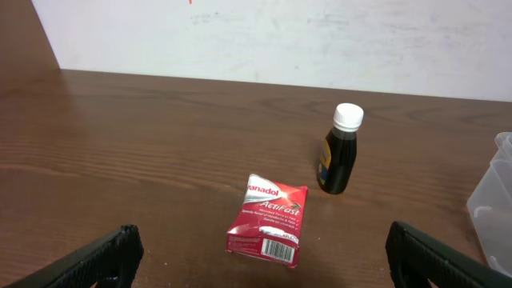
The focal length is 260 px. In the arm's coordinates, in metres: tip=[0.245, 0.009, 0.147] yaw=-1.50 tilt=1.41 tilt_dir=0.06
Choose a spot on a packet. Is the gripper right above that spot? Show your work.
Packet: pixel (268, 220)
Where the gripper would land: below the image
Offset right in the image ≈ 0.017 m
Offset up in the image ≈ 0.104 m
Image right, in the arm's axes = (cos(yaw), sin(yaw)) = (cos(-1.50), sin(-1.50)) = (0.071, -0.997)
Image up, in the arm's axes = (-sin(yaw), cos(yaw)) = (0.997, 0.071)
Move = offset right × image right + offset up × image up = 0.017 × (0.071, -0.997) + 0.104 × (0.997, 0.071) = (0.105, -0.010) m
New position = tip + move = (0.245, 0.009) + (0.105, -0.010) = (0.350, -0.001) m
Length of the move = √(0.105² + (-0.010)²) = 0.105 m
Lined up (within 0.02 m)? 0.105 ≥ 0.02, so no
